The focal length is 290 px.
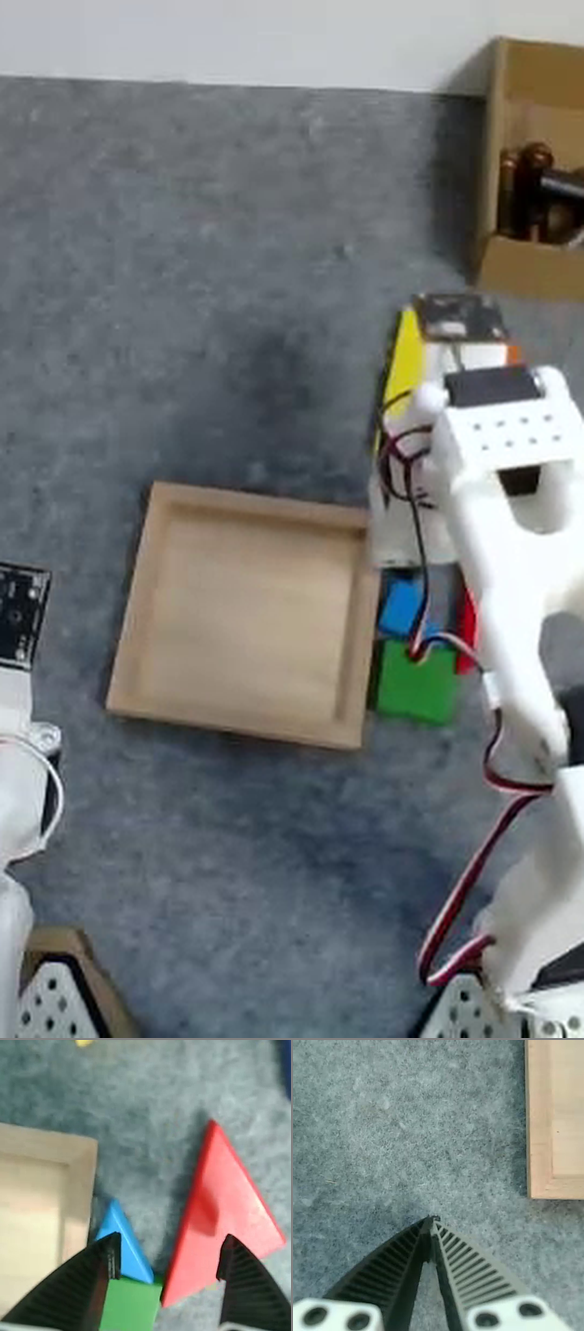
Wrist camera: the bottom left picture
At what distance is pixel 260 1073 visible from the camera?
0.369 feet

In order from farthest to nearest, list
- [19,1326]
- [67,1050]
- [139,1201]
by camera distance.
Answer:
[139,1201] > [67,1050] > [19,1326]

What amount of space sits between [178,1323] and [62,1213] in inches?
3.61

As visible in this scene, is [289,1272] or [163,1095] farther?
[289,1272]

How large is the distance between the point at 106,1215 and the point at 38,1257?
0.05 metres

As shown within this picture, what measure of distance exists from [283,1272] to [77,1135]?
122 mm

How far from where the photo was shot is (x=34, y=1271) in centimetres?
14.8

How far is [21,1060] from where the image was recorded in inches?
4.37

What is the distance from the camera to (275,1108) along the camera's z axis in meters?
0.12

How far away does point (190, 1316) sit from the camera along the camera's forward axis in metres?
0.16

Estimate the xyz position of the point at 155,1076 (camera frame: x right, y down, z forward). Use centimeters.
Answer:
(0.4, -4.2, 11.3)

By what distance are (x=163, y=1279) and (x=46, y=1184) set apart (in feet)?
0.25

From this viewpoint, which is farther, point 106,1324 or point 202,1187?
point 106,1324

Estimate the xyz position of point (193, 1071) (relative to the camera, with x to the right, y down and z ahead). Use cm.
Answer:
(1.8, -4.4, 11.2)

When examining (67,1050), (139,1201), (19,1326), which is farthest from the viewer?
(139,1201)

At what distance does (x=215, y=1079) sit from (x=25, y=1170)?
87 millimetres

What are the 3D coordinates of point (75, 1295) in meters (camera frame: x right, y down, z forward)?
(-0.021, 0.032, 0.085)

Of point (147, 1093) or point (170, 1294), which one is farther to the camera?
point (170, 1294)

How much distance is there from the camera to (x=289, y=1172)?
128mm

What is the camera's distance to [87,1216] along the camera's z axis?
129 mm

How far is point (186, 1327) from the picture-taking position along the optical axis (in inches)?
6.57

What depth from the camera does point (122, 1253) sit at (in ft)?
0.45

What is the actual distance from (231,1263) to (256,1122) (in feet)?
0.19
